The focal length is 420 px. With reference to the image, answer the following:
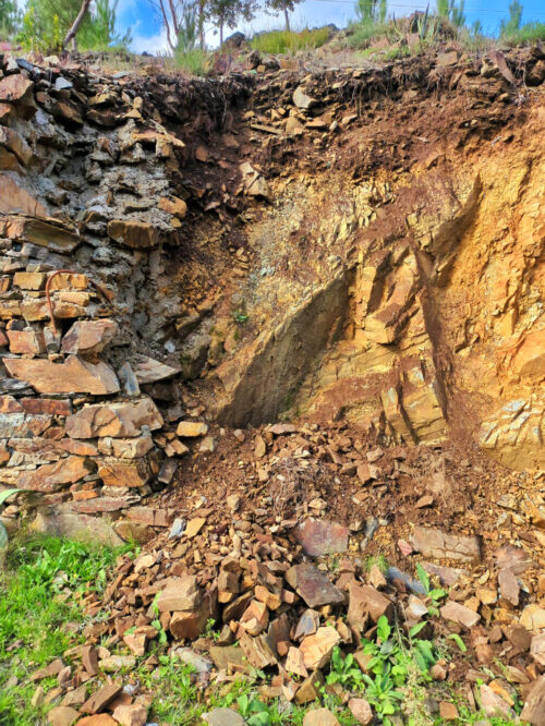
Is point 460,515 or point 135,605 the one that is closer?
point 135,605

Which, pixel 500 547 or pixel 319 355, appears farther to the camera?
pixel 319 355

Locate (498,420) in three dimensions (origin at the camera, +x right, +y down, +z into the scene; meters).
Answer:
(2.40, 0.61, 4.40)

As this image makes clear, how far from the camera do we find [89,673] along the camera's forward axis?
254cm

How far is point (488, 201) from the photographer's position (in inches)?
193

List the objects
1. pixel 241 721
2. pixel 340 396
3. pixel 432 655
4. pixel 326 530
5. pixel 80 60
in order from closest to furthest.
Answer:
pixel 241 721 → pixel 432 655 → pixel 326 530 → pixel 340 396 → pixel 80 60

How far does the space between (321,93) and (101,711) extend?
675cm

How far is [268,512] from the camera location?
3.57m

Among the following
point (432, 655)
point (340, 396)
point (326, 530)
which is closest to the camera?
point (432, 655)

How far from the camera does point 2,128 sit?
13.3ft

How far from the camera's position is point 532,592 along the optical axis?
129 inches

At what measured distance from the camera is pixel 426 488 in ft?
12.8

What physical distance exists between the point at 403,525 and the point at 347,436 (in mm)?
1021

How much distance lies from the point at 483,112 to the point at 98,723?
21.6 feet

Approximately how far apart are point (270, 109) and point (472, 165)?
112 inches

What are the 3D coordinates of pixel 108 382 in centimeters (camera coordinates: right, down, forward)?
(-146, 17, 371)

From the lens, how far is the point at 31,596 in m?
3.10

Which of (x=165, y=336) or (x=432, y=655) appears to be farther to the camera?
(x=165, y=336)

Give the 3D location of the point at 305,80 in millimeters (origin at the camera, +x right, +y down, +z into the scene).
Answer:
(459, -3905, 5730)

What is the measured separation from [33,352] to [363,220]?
3.81 m

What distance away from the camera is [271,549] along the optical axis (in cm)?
322

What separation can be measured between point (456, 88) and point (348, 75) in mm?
1412

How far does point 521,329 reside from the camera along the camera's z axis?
15.3 ft
